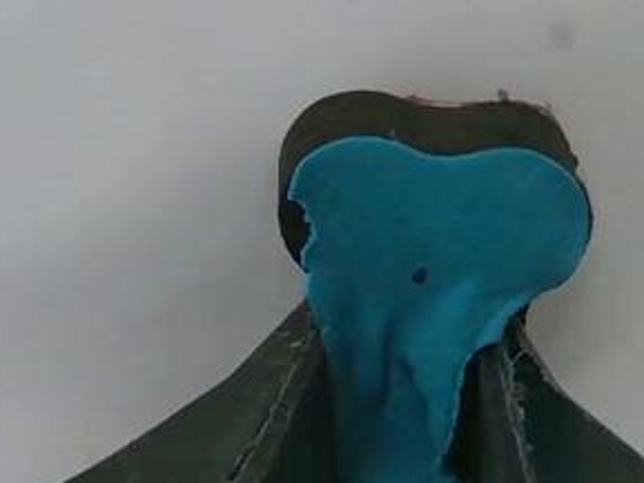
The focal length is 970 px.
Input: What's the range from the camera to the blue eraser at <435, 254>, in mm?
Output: 117
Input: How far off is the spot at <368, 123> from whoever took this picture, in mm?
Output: 115
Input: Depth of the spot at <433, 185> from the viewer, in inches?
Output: 4.4
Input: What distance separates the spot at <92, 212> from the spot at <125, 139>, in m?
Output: 0.013
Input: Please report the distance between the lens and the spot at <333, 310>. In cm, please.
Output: 12.2
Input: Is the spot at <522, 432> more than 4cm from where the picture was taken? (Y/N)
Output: Y
